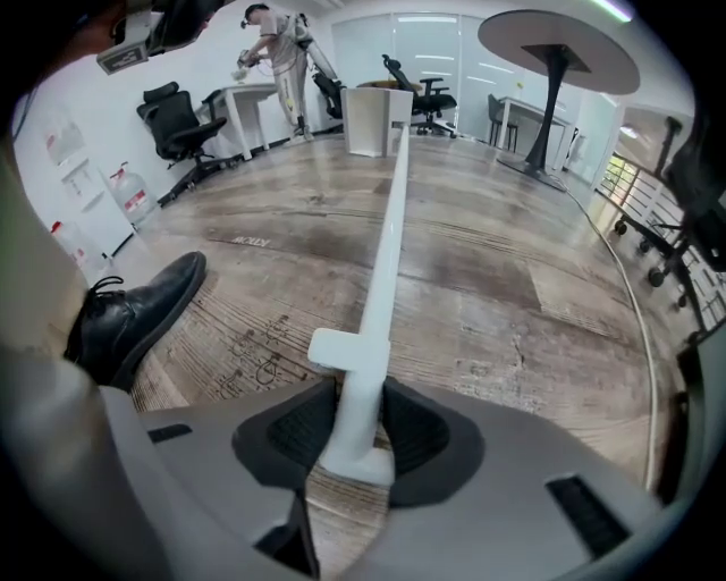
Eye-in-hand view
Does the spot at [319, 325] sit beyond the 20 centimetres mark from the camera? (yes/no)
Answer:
No
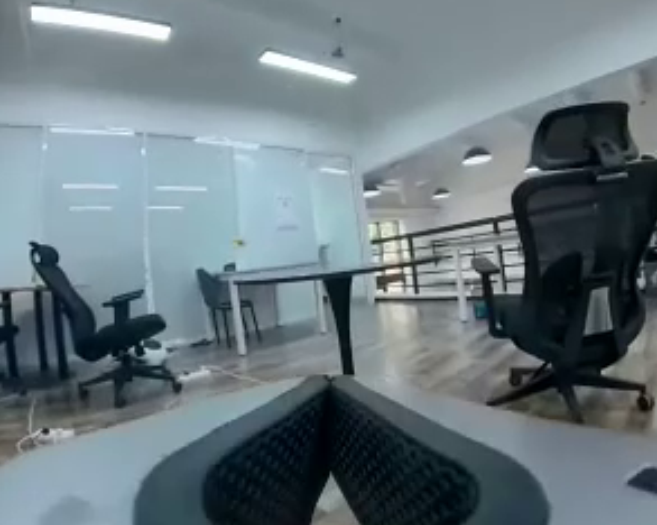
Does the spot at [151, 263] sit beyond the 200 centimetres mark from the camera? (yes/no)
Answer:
Yes
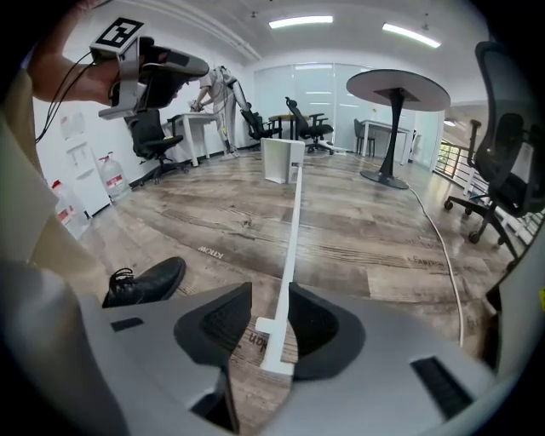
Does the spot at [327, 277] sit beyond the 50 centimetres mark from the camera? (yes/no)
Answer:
No
